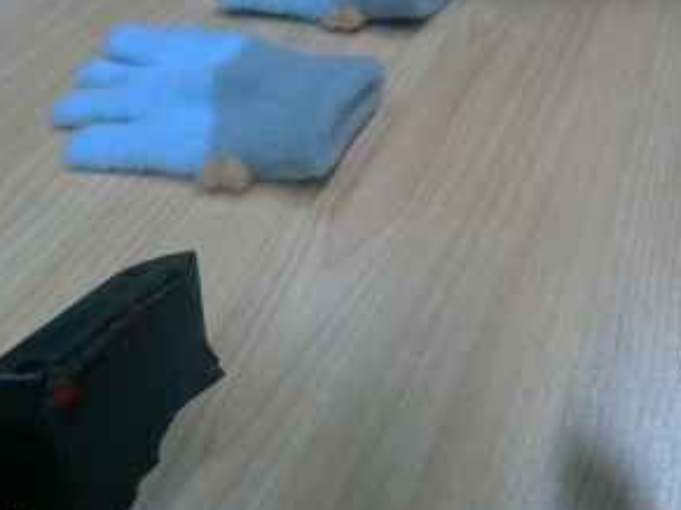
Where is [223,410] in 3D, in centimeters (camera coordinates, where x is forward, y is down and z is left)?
(13.0, 3.9, 2.9)

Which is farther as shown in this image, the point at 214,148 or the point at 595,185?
the point at 214,148

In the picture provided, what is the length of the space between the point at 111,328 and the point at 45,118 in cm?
18.6

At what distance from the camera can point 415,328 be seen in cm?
13.5

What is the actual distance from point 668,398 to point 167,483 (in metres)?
0.120

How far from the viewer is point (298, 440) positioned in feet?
0.401

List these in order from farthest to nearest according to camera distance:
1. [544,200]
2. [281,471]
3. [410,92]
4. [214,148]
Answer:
1. [410,92]
2. [214,148]
3. [544,200]
4. [281,471]

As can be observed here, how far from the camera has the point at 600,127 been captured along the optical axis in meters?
0.172

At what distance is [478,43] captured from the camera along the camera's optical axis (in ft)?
0.698

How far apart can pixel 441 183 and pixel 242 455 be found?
3.96 inches

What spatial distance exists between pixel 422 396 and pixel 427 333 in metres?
0.018

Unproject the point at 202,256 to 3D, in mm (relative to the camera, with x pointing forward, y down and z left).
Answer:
(162, 0, 42)

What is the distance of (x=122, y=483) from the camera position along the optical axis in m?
0.074

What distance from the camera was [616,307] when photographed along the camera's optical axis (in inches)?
5.08

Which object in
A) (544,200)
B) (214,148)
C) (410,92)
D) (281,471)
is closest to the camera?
(281,471)

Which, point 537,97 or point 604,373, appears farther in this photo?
point 537,97

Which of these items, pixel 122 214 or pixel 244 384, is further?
pixel 122 214

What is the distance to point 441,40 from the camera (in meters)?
0.218

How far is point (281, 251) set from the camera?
0.159 metres

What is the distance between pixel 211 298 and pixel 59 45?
0.180 m

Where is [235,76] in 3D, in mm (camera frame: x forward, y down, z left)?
(191, -65, 38)

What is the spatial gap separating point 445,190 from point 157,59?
5.09 inches

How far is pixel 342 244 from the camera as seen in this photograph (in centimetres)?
15.7
